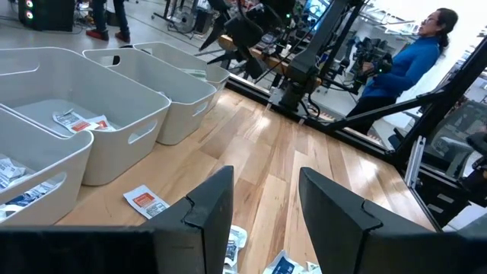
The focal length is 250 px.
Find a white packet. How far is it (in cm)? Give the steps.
Position in the image: (144, 201)
Endpoints: (137, 211), (152, 192)
Span in the image = √((152 − 137)² + (211 − 192)²) = 24 px
True span ≈ 2.9 cm
Depth = focal length × true span ÷ span in the image = 250 × 2.9 ÷ 24 = 30.2 cm
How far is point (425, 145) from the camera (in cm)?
72.0
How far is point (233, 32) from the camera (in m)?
0.466
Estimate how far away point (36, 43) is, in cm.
232.6
